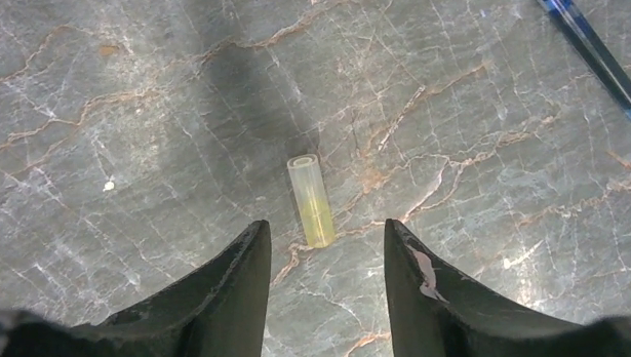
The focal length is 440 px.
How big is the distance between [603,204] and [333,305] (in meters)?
0.15

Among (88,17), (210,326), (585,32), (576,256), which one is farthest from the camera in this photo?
(576,256)

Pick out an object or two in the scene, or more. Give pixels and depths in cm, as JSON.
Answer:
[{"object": "short pale yellow pen cap", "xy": [311, 199], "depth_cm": 18.0}]

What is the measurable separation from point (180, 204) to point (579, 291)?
0.22 meters

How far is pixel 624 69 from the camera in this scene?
7.72 inches

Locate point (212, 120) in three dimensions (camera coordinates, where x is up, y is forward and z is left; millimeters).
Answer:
(22, 171, 39)

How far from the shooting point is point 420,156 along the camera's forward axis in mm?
192

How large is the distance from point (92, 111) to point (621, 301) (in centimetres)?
28.9

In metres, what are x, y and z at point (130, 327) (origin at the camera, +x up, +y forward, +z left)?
(-0.022, 0.067, 0.028)

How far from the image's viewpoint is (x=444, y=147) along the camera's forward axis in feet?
0.63

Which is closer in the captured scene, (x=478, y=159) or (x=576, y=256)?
(x=478, y=159)

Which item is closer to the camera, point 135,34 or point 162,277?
point 135,34

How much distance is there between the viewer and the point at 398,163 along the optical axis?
0.19 metres

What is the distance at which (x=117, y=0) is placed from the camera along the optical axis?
0.15m

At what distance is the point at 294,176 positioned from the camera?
0.586 ft

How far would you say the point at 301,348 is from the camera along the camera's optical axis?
21.7cm

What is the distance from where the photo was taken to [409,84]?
180mm

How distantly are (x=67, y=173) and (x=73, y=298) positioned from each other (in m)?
0.06
